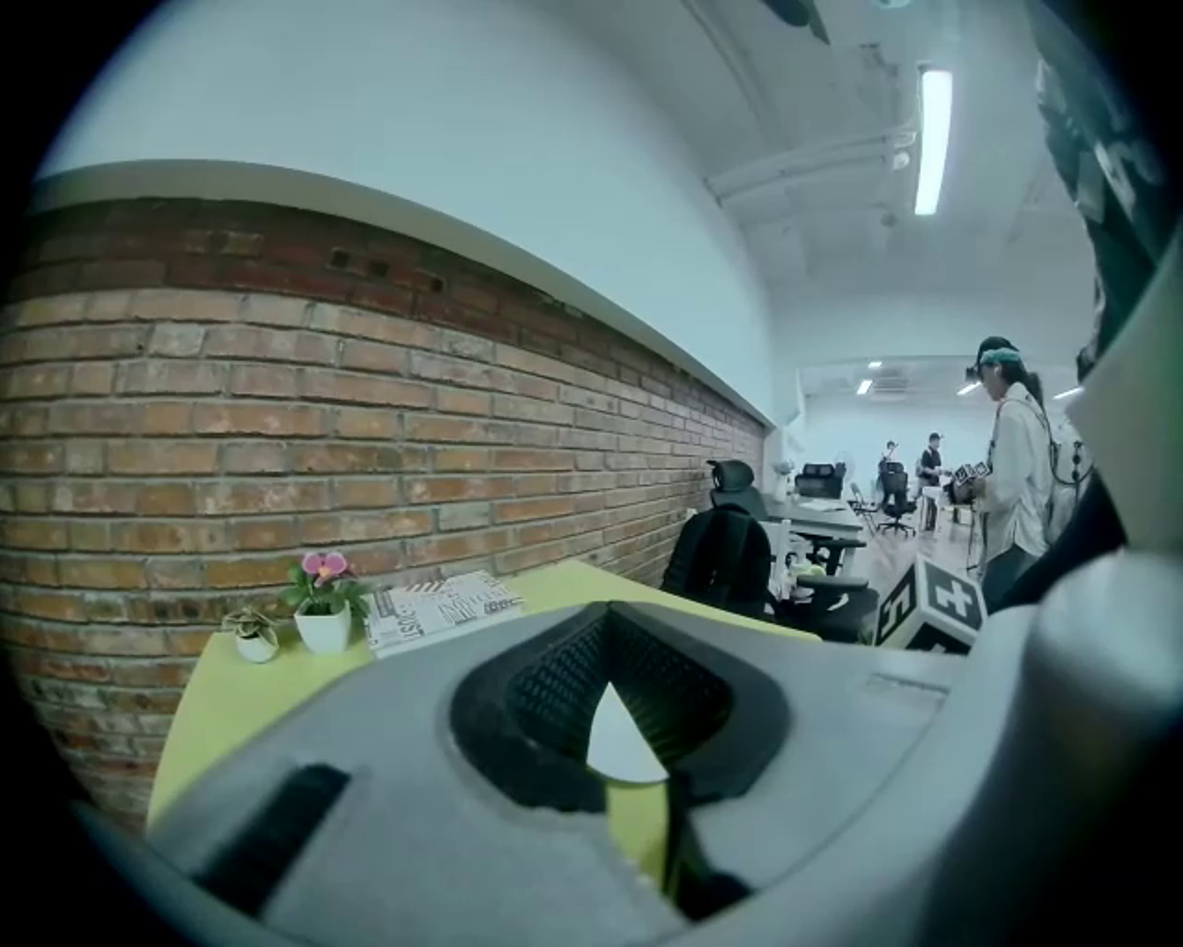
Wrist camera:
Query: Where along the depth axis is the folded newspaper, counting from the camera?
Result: approximately 336 millimeters
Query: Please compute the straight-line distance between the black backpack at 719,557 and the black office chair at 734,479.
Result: approximately 614 millimeters
